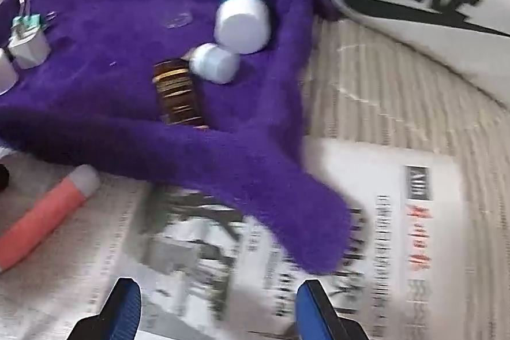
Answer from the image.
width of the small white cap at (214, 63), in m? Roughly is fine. 0.03 metres.
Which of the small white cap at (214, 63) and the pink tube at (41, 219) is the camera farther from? The small white cap.
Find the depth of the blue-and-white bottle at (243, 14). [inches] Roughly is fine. 8 inches.
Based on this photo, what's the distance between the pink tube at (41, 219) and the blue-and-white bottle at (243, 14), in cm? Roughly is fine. 18 centimetres.
